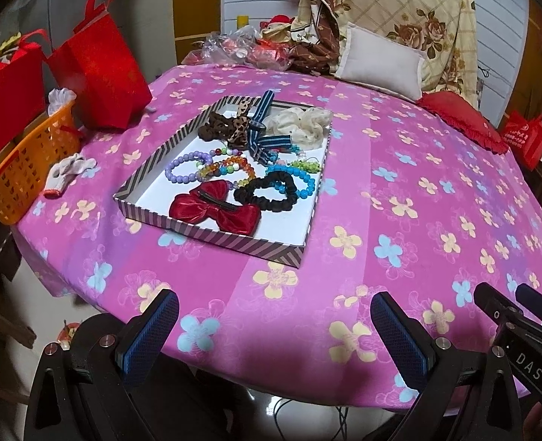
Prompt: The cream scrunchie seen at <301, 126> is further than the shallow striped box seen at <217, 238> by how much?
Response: around 13.8 cm

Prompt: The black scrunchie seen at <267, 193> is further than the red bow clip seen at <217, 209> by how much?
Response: around 4.0 cm

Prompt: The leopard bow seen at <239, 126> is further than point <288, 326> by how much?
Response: around 14.5 cm

